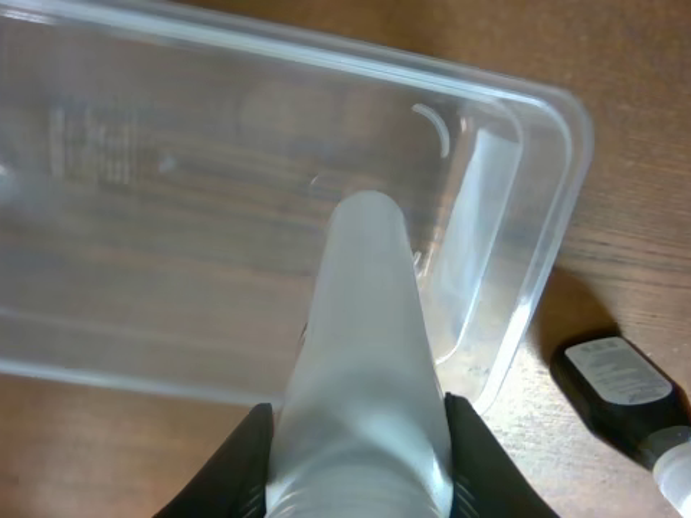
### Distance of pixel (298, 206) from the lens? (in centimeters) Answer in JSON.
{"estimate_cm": 25.6}

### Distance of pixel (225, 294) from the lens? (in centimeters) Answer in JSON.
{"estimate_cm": 27.5}

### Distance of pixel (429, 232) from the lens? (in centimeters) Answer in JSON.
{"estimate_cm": 26.4}

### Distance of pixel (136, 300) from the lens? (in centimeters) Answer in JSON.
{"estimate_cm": 27.4}

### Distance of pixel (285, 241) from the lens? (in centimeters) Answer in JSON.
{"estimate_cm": 26.3}

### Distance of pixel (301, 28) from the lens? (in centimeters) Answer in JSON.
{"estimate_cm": 22.2}

